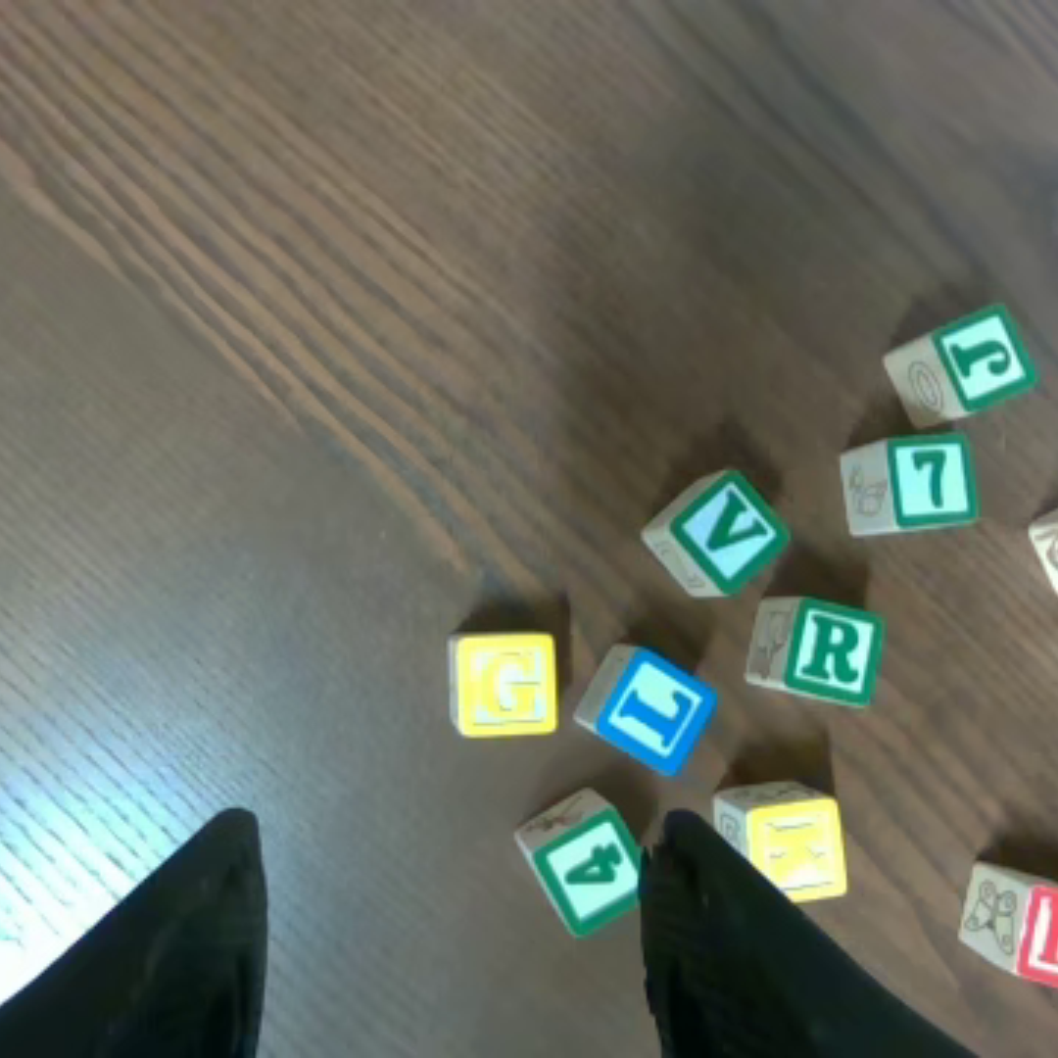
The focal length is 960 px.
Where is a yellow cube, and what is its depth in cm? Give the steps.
Pixel: (504, 665)
Endpoints: (451, 684), (556, 684)
Size in pixels = 556 - 451 = 105 px
True size ≈ 3.2 cm
Distance from the camera = focal length · true size / size in pixels = 960 · 3.2 / 105 = 29.3 cm
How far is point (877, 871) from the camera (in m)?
0.328
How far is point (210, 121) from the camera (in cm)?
32.7
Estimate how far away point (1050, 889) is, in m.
0.302
